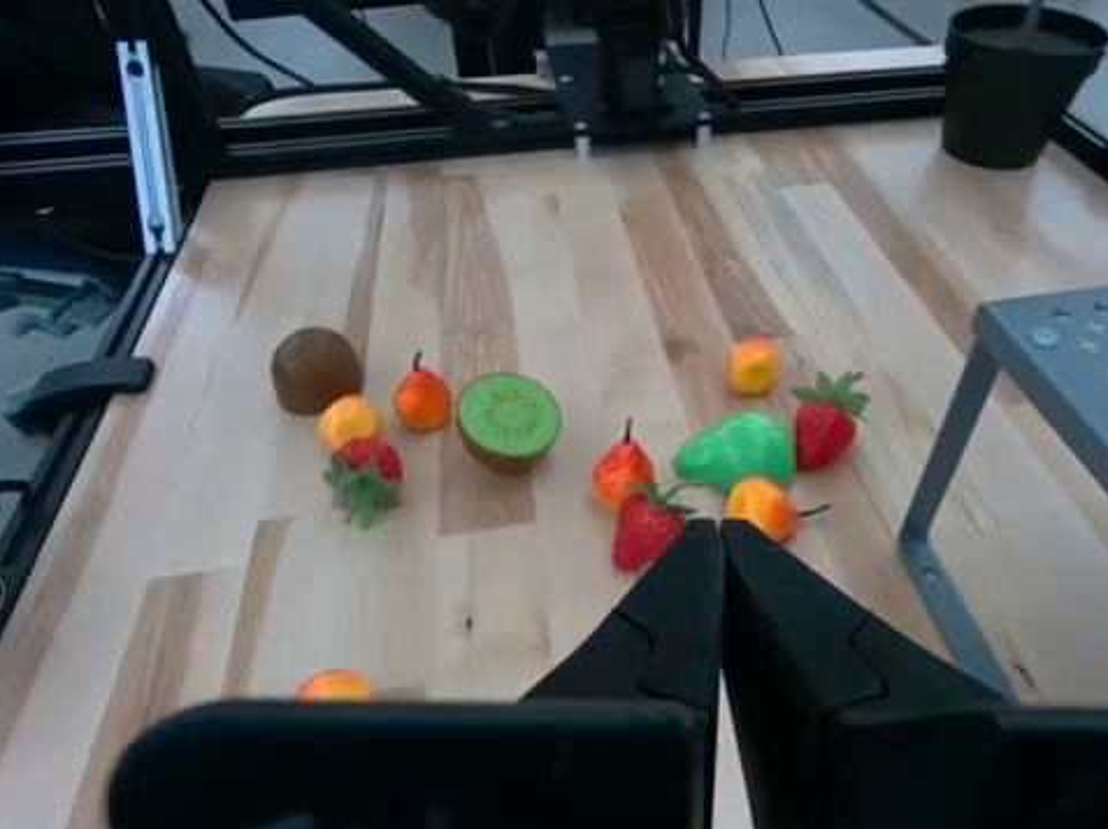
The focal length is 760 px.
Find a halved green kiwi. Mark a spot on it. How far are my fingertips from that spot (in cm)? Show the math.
Where the fingertips would meet: at (721, 550), depth ~ 10.9 cm
Halved green kiwi: at (507, 419), depth ~ 37.1 cm
Ahead = object depth - fingertip depth = 37.1 - 10.9 = 26.2 cm
Right of the fingertips ~ -8.0 cm
Down from the fingertips ~ -2.0 cm
Total distance = sqrt(ahead**2 + right**2 + down**2) = sqrt(26.2**2 + (-8.0)**2 + (-2.0)**2) = 27.5 cm
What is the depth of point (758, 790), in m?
0.081
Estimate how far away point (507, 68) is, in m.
1.033
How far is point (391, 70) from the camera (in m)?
0.590
